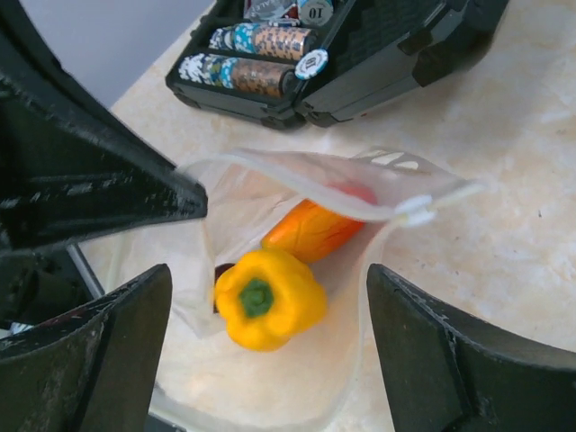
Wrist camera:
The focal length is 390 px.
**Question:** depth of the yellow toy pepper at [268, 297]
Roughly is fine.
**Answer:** 27cm from the camera.

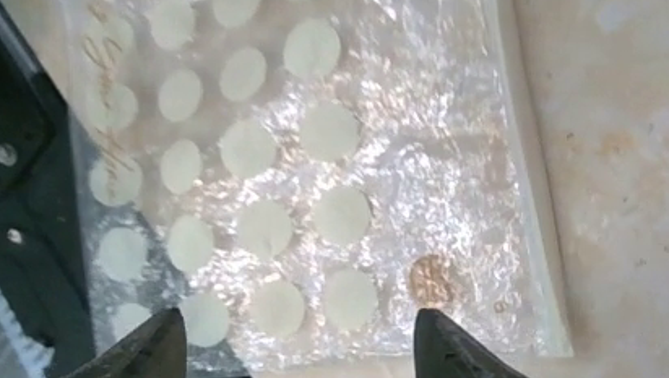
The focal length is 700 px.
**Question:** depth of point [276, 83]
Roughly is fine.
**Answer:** 37cm from the camera.

